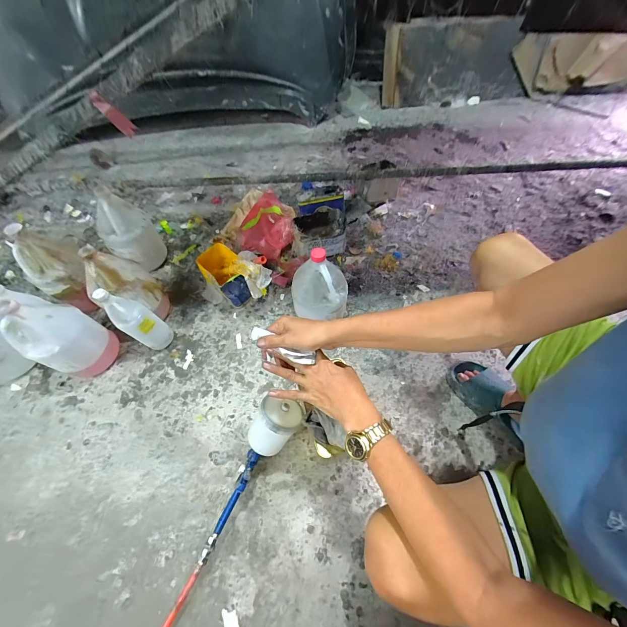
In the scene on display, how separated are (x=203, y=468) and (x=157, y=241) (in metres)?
0.739

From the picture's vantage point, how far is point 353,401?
1.349ft

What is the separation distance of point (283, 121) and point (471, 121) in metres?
0.907

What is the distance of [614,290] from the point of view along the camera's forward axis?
25.2 centimetres

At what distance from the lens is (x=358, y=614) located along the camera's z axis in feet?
1.861

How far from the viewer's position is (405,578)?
1.116 feet

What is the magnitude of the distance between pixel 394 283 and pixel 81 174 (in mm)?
1430

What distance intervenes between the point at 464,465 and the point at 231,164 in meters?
1.410

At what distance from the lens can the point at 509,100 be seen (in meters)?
1.421

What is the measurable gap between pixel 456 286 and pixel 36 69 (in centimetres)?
198.7

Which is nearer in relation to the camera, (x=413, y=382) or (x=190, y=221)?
(x=413, y=382)

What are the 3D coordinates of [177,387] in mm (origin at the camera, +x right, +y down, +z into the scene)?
(-387, 209, 812)

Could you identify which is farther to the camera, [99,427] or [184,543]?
[99,427]

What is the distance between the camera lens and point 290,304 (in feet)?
3.081

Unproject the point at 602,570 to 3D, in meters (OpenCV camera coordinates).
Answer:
(0.242, 0.215, 0.239)

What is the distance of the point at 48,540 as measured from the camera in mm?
640

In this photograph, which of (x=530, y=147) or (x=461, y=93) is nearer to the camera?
(x=530, y=147)

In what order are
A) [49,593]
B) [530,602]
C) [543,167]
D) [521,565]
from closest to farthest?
[530,602]
[521,565]
[49,593]
[543,167]

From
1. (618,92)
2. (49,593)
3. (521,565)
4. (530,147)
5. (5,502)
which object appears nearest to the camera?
(521,565)

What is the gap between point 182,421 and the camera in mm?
766

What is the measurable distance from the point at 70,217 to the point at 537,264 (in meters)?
1.573

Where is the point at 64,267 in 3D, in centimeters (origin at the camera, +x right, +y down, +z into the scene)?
(-70.2, -13.0, 80.6)

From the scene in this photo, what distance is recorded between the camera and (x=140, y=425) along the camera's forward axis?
760 mm
